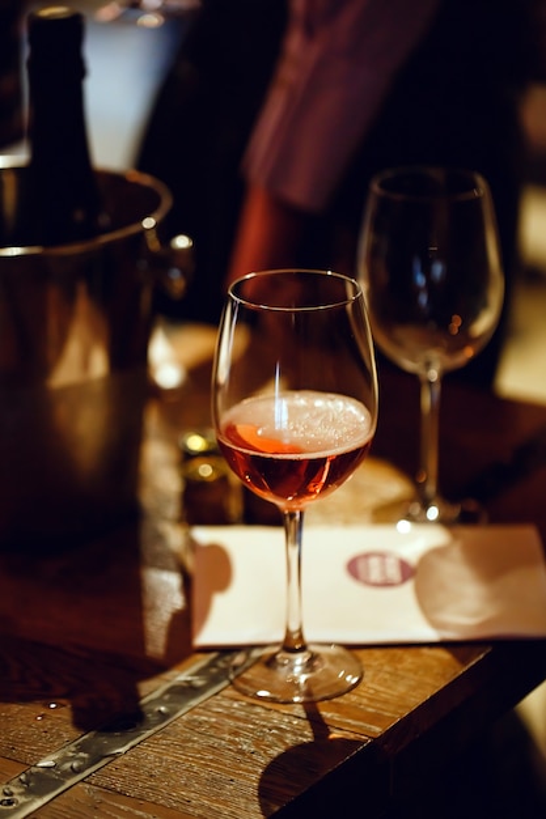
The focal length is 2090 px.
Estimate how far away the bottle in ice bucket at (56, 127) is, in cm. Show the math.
Endpoints: (56, 7), (56, 245)
Physical size ≈ 15.1 cm
Apparent size = 245 − 7 = 238 px
Depth = focal length × physical size ÷ apparent size = 2090 × 15.1 ÷ 238 = 132.6 cm
